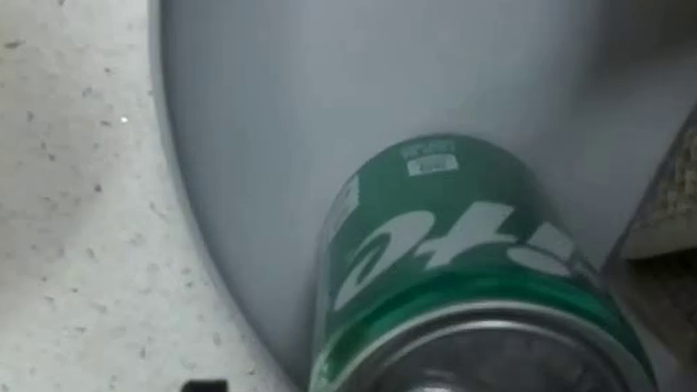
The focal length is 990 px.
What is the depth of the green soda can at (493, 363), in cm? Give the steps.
Physical span ≈ 5.1 cm
Edge pixels: (309, 388), (639, 344)
Span in pixels = √((639 − 309)² + (388 − 344)²) = 333 px
Depth = focal length × physical span ÷ span in pixels = 990 × 5.1 ÷ 333 = 15.2 cm
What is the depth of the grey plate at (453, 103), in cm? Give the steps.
Physical span ≈ 12.5 cm
Edge pixels: (159, 103), (692, 103)
Span in pixels = 692 − 159 = 533 px
Depth = focal length × physical span ÷ span in pixels = 990 × 12.5 ÷ 533 = 23.2 cm
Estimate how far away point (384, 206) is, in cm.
19.7
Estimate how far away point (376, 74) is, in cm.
23.3
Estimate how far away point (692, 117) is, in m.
0.233
